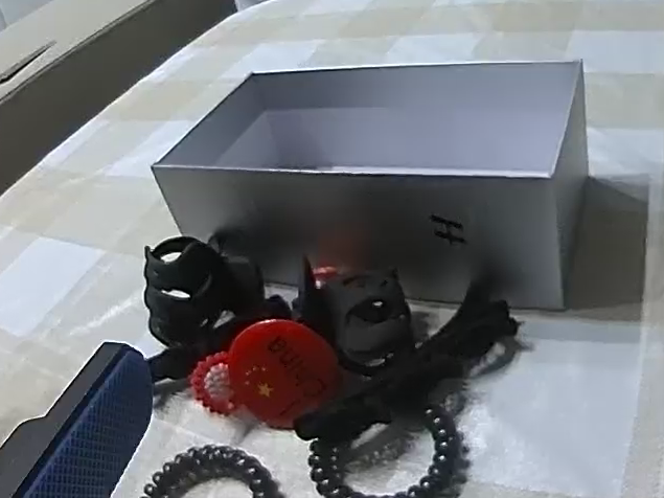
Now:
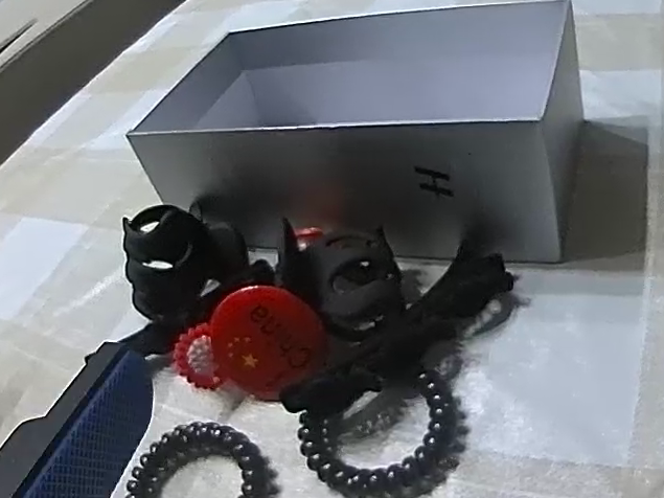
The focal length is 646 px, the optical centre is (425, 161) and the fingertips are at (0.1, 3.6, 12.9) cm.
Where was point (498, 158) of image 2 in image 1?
[509, 211]
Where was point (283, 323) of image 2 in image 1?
[300, 355]
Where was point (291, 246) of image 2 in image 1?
[309, 283]
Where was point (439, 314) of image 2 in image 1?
[447, 353]
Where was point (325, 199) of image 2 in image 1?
[342, 240]
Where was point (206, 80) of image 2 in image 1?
[228, 118]
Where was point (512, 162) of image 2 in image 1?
[522, 215]
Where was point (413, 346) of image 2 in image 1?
[421, 382]
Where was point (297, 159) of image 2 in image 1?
[317, 201]
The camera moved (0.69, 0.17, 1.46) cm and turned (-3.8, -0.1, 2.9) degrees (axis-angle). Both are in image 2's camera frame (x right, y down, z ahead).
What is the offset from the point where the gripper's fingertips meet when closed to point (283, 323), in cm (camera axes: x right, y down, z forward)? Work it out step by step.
Same point in image 1: (300, 355)
Lens distortion: small
Corrected for the turn = (300, 355) rotated by (3.8, 0.1, -2.9) degrees = (312, 315)
Disparity in x = 312 - 283 = 29 px
Pixels from centre = 312 - 425 = -113 px
Depth = (focal length * move right - pixels from centre * move ahead) / disparity = (646 * 0.69 - (-113) * 1.46) / 29 = (445.74 - (-164.98)) / 29 = 610.72 / 29 = 21.1 cm
Right of the camera ~ -4.8 cm
Down from the camera ~ 5.5 cm
From the fingertips = (right, down, depth) - fingertips = (-4.8, 5.5, 21.1) - (0.1, 3.6, 12.9) = (-4.9, 1.9, 8.2) cm
Between the fingers? no
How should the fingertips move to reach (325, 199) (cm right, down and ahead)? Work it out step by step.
Same point in image 1: (342, 240)
Lens distortion: small
Corrected for the turn = (342, 240) rotated by (3.8, 0.1, -2.9) degrees = (347, 201)
Disparity in x = 347 - 325 = 22 px
Pixels from centre = 347 - 425 = -78 px
Depth = (focal length * move right - pixels from centre * move ahead) / disparity = (646 * 0.69 - (-78) * 1.46) / 22 = (445.74 - (-113.88)) / 22 = 559.62 / 22 = 25.4 cm
Right of the camera = (x - centre x) * depth / focal length = (325 - 425) * 25.4 / 646 = -3.9 cm
Down from the camera = (y - centre y) * depth / focal length = (199 - 161) * 25.4 / 646 = 1.5 cm
From the fingertips = (right, down, depth) - fingertips = (-3.9, 1.5, 25.4) - (0.1, 3.6, 12.9) = (-4.0, -2.1, 12.5) cm
Between the fingers? no
